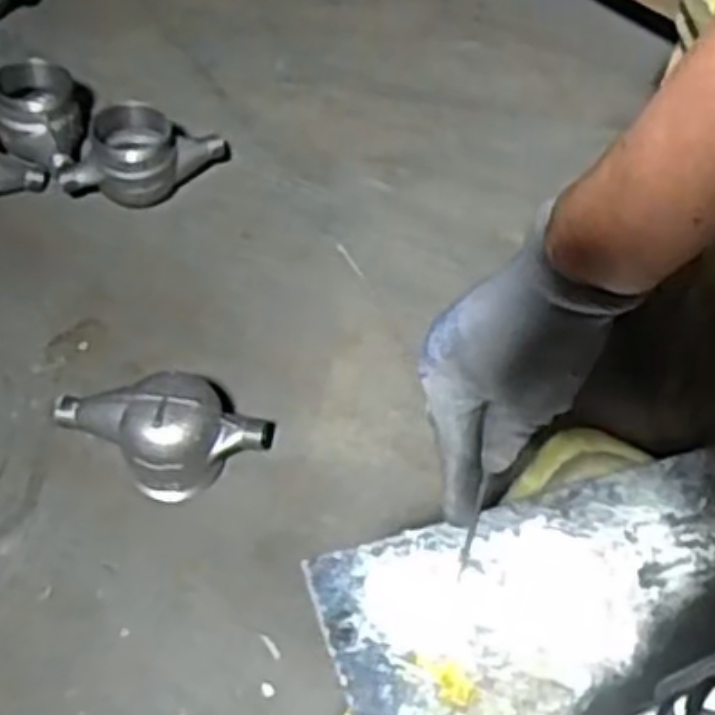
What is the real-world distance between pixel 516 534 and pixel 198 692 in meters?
0.372

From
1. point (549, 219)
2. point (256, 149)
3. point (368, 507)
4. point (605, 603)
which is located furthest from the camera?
point (256, 149)

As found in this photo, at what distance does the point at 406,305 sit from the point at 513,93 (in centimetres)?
32.4

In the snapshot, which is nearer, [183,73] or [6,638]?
[6,638]

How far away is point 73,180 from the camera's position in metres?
1.083

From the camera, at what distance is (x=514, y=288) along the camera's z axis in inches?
17.67

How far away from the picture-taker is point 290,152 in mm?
1162

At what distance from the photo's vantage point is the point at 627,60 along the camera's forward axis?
1.264 m

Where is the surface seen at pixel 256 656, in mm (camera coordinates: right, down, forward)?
(-73, 216, 826)

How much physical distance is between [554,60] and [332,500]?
618 millimetres

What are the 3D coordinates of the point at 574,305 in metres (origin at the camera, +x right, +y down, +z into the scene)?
(0.085, -0.020, 0.434)

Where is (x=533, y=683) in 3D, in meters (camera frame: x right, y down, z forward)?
(0.076, 0.141, 0.487)

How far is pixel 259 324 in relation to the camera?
40.27 inches

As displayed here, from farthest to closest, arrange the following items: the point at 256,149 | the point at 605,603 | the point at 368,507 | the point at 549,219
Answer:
the point at 256,149 > the point at 368,507 > the point at 605,603 > the point at 549,219

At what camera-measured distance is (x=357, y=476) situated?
0.925m

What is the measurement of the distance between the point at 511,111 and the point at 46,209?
1.637ft

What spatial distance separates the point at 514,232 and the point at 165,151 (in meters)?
0.348

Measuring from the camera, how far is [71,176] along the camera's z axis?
3.521 ft

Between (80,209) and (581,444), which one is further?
(80,209)

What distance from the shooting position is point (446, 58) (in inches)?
49.07

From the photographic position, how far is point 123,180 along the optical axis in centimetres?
106.7

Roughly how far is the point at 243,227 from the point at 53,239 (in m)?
0.179

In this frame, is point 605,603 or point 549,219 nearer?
point 549,219
